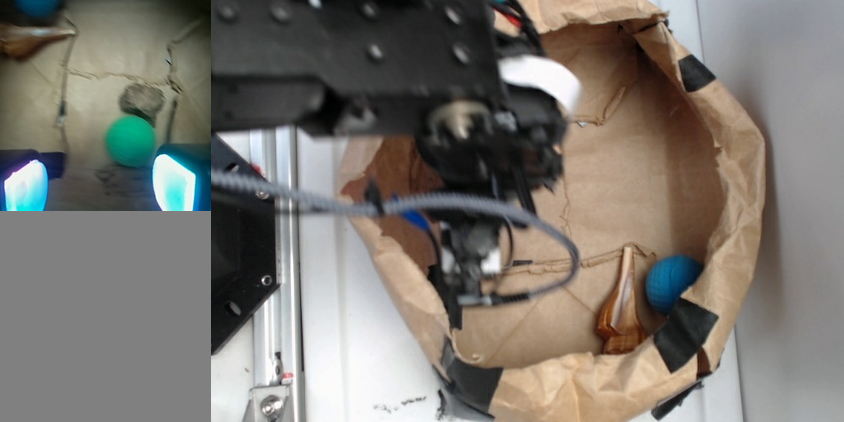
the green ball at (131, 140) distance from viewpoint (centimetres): 11.0
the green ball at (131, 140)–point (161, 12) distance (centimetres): 12.9
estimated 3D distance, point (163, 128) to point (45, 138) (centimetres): 11.4
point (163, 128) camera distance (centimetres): 14.0
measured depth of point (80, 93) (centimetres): 14.1
